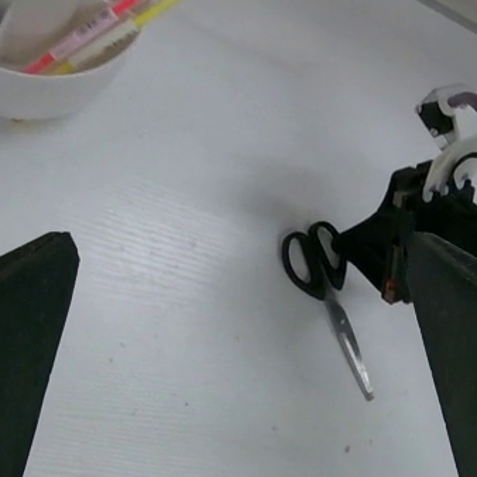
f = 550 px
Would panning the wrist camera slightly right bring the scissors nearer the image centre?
yes
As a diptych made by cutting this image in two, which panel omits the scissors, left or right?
left
